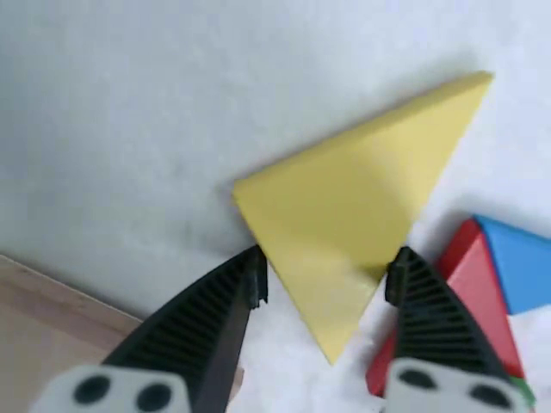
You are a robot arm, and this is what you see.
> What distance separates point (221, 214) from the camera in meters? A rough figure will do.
0.13 m
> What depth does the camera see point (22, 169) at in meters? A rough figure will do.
0.13 m
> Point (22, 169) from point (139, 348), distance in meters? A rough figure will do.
0.08 m
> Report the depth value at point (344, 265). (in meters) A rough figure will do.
0.13 m
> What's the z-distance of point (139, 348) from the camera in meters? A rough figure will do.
0.09 m
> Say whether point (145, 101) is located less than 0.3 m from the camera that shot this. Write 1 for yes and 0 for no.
1
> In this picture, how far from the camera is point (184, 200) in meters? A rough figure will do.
0.13 m
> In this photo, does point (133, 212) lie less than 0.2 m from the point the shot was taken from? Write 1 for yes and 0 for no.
1
